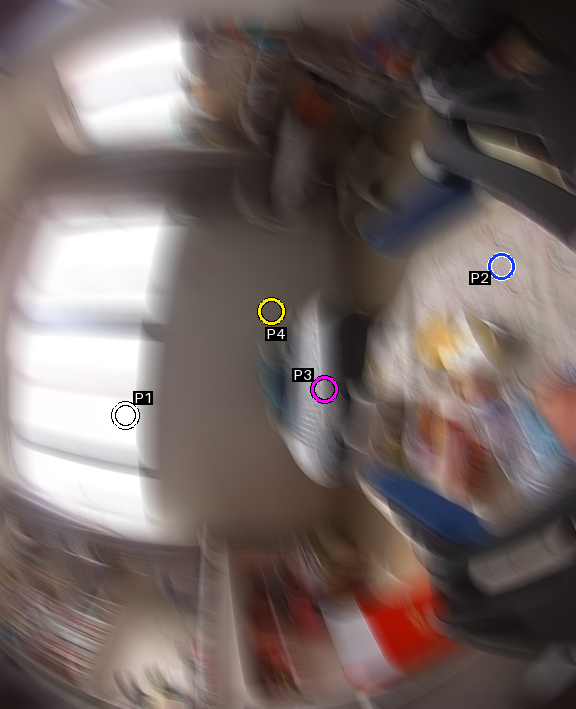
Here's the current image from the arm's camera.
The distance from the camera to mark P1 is 130.0 cm.
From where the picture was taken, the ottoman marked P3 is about 83.6 cm away.
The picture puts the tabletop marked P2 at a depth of 31.9 cm.
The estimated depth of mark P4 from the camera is 148.1 cm.
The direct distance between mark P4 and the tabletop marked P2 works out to 125.1 cm.
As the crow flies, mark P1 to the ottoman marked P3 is 115.3 cm.
